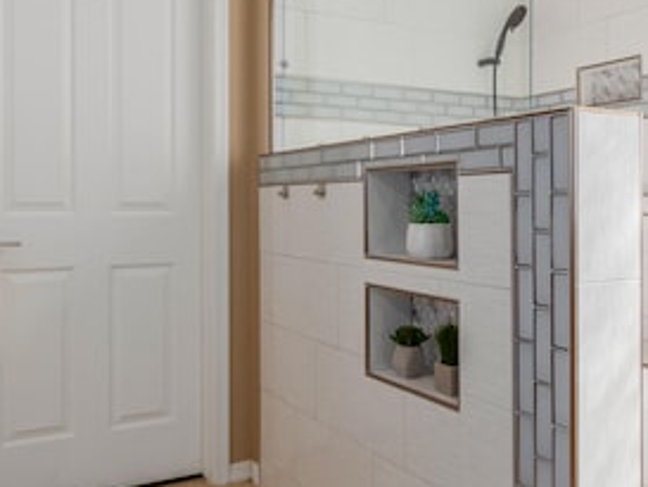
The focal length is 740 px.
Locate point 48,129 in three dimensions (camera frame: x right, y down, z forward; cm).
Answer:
(-87, -37, 238)

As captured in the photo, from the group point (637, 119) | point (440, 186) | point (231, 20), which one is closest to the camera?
point (637, 119)

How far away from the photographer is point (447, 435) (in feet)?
5.39

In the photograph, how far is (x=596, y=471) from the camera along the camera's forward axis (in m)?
1.33

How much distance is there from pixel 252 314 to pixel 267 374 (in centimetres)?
22

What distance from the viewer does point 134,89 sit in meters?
2.50

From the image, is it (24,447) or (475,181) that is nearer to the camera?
(475,181)

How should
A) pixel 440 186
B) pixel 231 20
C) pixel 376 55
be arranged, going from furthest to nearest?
pixel 231 20
pixel 376 55
pixel 440 186

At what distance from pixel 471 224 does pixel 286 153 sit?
3.30ft

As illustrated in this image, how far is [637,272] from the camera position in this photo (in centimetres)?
136

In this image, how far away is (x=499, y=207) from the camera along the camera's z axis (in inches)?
57.6

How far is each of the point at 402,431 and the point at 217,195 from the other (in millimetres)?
1136

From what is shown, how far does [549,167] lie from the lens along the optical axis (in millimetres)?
1328

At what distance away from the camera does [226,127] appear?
2.57m

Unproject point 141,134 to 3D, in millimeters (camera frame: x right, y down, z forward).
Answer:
(-614, -374, 2516)

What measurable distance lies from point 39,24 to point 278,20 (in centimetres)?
77

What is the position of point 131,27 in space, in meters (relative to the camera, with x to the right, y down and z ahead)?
(-0.64, -0.73, 2.48)

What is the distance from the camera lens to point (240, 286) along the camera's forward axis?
2.63 metres

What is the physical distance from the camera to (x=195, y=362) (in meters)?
2.64

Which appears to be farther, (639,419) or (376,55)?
(376,55)

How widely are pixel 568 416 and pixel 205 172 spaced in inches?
64.1

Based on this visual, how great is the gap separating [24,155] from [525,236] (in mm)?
1656

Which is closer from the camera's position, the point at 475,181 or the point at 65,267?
the point at 475,181
